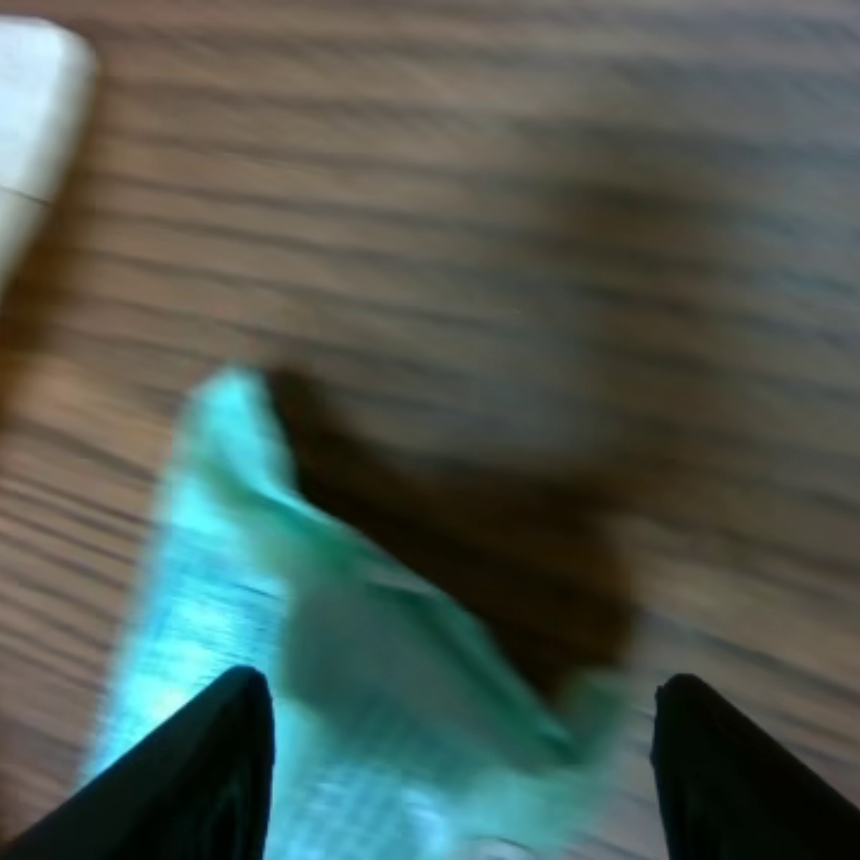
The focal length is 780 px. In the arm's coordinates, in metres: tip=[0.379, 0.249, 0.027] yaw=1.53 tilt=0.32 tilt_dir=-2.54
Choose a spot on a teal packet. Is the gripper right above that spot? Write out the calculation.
Teal packet: pixel (268, 596)
Going straight down, the gripper lands at: (510, 606)
Error right in the image ≈ -0.032 m
Error up in the image ≈ 0.007 m
Image right, in the arm's axes = (cos(yaw), sin(yaw)) = (cos(1.53), sin(1.53)) = (0.041, 0.999)
Image up, in the arm's axes = (-sin(yaw), cos(yaw)) = (-0.999, 0.041)
Move = error right × image right + error up × image up = -0.032 × (0.041, 0.999) + 0.007 × (-0.999, 0.041) = (-0.008, -0.032) m
New position = tip + move = (0.379, 0.249) + (-0.008, -0.032) = (0.371, 0.217) m
Length of the move = √((-0.008)² + (-0.032)²) = 0.033 m
Lined up (within 0.02 m)? 0.033 ≥ 0.02, so no
